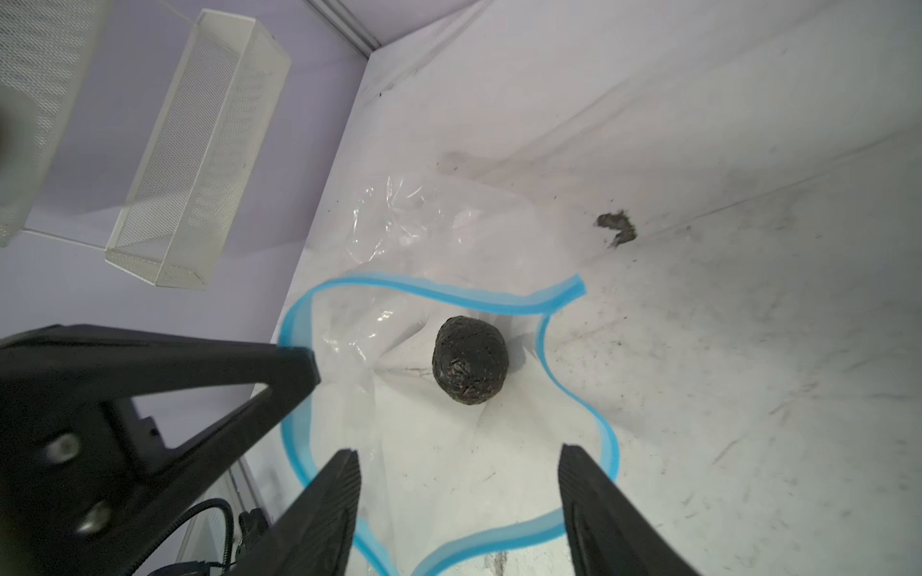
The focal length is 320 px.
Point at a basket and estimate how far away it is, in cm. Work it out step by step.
Pixel: (177, 159)
Edge pixels: (153, 131), (251, 170)
Size in the image = sqrt((251 - 153)**2 + (170 - 131)**2) = 105 px
Physical size ~ 14.8 cm
Distance from the camera = focal length * physical size / size in the image = 320 * 14.8 / 105 = 45.1 cm
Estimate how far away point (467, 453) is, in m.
0.271
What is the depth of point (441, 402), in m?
0.302
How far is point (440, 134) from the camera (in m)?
0.408
